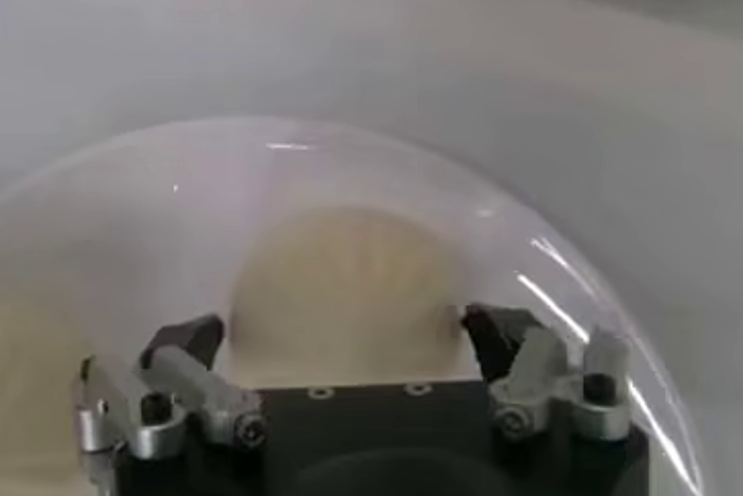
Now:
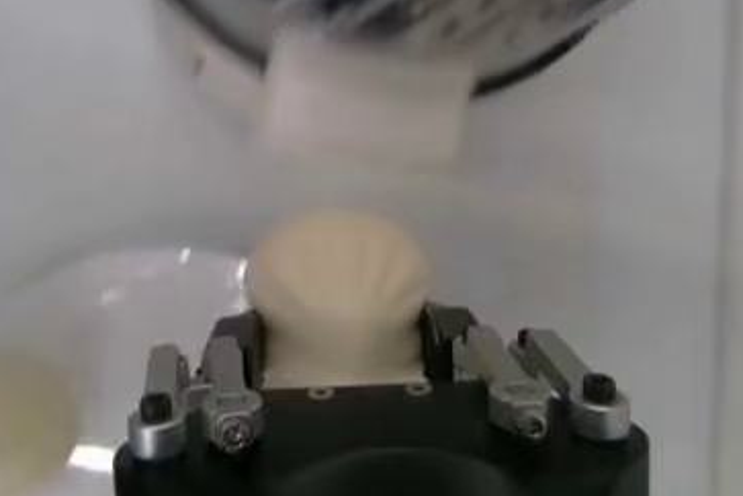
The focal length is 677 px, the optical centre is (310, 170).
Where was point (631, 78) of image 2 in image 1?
out of view
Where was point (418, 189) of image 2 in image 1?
[713, 69]
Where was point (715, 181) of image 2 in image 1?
out of view
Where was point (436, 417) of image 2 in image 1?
on the gripper
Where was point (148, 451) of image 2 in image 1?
on the gripper
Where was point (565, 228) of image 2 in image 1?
out of view
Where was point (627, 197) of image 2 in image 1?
out of view
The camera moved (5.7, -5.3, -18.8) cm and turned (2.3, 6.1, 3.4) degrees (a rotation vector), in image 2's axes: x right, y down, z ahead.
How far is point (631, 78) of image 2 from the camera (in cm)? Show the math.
Same point in image 1: out of view, so can't triangulate
Estimated depth ≈ 52.9 cm
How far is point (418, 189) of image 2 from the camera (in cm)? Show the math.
Same point in image 1: (713, 69)
Lens distortion: small
Without the rotation = (713, 69) rotated by (-2.3, -6.1, -3.4) degrees = (614, 81)
Shift in x = 614 - 418 = 196 px
Pixels from centre = 614 - 310 = 304 px
Depth = (focal length * move right - pixels from centre * move ahead) / shift = (677 * 5.7 - 304 * (-18.8)) / 196 = (3858.9 - (-5715.2)) / 196 = 9574.1 / 196 = 48.8 cm
